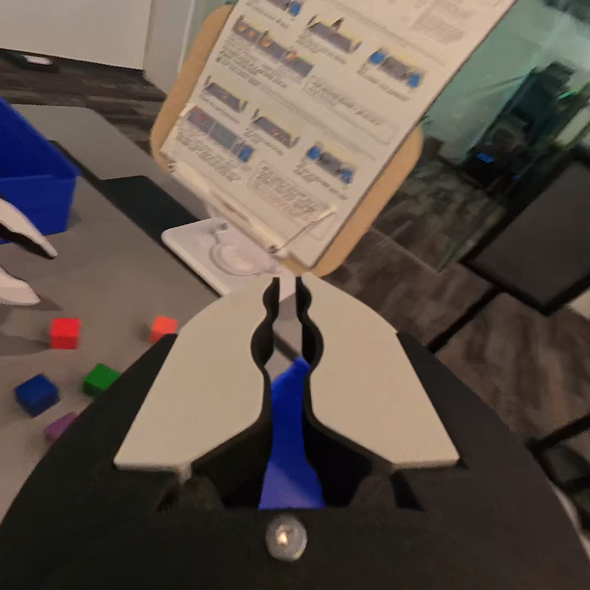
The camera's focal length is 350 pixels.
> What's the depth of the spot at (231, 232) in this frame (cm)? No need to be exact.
68 centimetres
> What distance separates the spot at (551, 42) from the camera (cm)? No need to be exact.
494 centimetres
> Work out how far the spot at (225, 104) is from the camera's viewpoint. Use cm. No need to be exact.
47 centimetres
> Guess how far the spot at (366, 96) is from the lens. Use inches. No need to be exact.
16 inches
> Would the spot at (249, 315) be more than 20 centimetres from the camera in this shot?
No
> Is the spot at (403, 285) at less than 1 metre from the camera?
No
